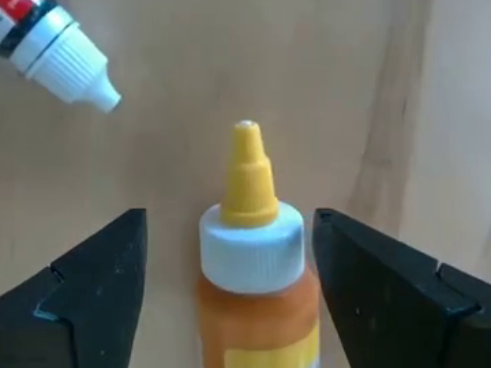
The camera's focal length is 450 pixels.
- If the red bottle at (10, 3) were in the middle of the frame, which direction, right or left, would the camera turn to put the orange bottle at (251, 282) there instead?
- Right.
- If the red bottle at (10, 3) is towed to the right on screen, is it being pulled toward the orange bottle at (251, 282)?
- Yes.
